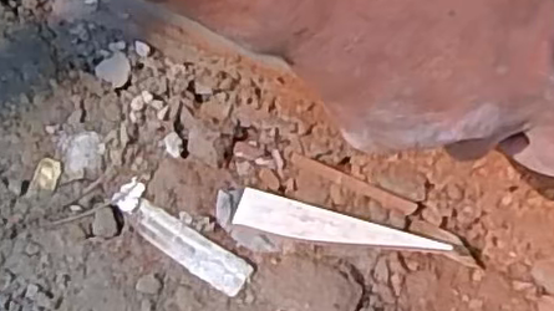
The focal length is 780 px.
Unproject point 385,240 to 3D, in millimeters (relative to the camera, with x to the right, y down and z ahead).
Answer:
(57, 46, 422)

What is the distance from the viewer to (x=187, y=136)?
1.484 feet

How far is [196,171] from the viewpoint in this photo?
441 mm

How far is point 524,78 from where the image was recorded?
0.830 ft

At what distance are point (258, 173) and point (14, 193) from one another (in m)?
0.14

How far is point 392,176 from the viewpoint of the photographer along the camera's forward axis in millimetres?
443

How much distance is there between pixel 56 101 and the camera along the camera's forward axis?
45.6cm

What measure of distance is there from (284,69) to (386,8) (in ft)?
0.74

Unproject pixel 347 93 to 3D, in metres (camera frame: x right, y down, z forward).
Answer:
(0.022, -0.020, 0.262)

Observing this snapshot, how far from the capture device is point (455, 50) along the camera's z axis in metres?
0.24

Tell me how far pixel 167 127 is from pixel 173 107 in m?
0.01

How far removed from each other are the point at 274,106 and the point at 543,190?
0.15 m

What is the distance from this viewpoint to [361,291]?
41.1cm

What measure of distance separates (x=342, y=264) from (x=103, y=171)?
146 millimetres

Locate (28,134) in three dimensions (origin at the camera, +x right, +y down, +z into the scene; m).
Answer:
(-0.147, -0.013, 0.447)

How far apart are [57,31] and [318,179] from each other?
17.9 centimetres

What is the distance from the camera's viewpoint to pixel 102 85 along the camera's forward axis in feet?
1.51

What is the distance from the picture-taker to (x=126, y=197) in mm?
435
